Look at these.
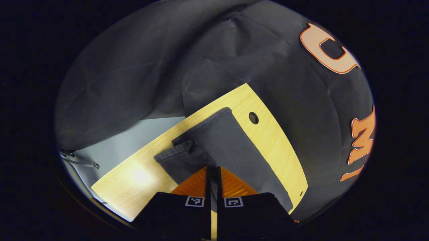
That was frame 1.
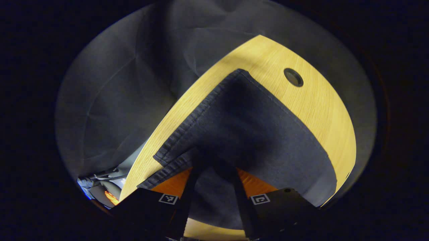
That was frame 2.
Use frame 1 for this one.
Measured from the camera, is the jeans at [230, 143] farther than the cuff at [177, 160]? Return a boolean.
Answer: true
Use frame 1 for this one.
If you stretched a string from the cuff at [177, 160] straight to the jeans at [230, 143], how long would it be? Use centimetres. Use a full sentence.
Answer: The distance from the cuff at [177, 160] to the jeans at [230, 143] is 17.0 centimetres.
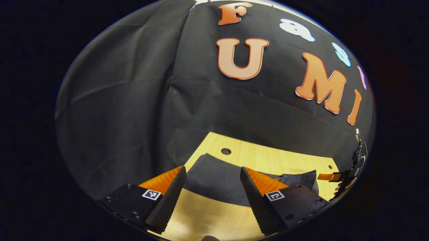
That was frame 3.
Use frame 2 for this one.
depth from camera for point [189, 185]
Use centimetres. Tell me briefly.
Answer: Along the camera's viewing axis, point [189, 185] is 8.6 centimetres out.
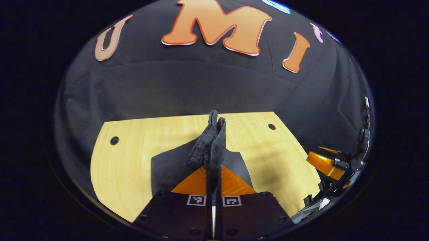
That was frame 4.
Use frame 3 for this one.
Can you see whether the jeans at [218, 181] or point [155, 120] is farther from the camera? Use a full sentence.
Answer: Checking the jeans at [218, 181] against point [155, 120], the farther from the camera turns out to be point [155, 120].
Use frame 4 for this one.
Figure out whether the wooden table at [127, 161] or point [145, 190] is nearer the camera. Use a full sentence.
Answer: Comparing point [145, 190] with the wooden table at [127, 161], the nearer to the camera is point [145, 190].
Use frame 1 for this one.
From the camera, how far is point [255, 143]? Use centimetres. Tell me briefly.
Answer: The camera is separated from point [255, 143] by 38.4 centimetres.
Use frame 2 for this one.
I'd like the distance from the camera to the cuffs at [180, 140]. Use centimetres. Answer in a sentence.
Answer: The distance between the camera and the cuffs at [180, 140] comes out to 14.6 centimetres.
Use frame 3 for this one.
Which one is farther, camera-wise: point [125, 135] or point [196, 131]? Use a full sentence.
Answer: Between point [125, 135] and point [196, 131], the greater distance from the camera belongs to point [196, 131].
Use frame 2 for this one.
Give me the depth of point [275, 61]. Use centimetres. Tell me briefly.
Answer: The distance from the camera to point [275, 61] is 18.3 centimetres.
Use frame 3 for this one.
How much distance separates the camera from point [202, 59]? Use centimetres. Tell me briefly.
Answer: The range from the camera to point [202, 59] is 59.6 centimetres.
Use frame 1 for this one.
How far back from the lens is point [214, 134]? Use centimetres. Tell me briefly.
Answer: Along the camera's viewing axis, point [214, 134] is 30.4 centimetres out.
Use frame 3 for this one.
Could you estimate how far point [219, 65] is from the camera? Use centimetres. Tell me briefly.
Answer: The distance from the camera to point [219, 65] is 59.3 centimetres.
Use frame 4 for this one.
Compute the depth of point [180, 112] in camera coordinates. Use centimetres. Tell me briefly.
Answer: From the lens, point [180, 112] is about 58.5 centimetres away.
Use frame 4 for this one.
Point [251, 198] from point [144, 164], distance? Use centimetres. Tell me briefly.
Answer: The straight-line distance between point [251, 198] and point [144, 164] is 43.7 centimetres.
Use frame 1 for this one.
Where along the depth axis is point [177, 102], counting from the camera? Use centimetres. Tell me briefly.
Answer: Along the camera's viewing axis, point [177, 102] is 88.7 centimetres out.
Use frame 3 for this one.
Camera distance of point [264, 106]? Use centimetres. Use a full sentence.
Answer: From the look of it, point [264, 106] is 60.4 centimetres from the camera.
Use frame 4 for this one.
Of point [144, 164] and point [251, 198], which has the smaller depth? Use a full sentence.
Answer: Between point [144, 164] and point [251, 198], the one more in the foreground is point [251, 198].
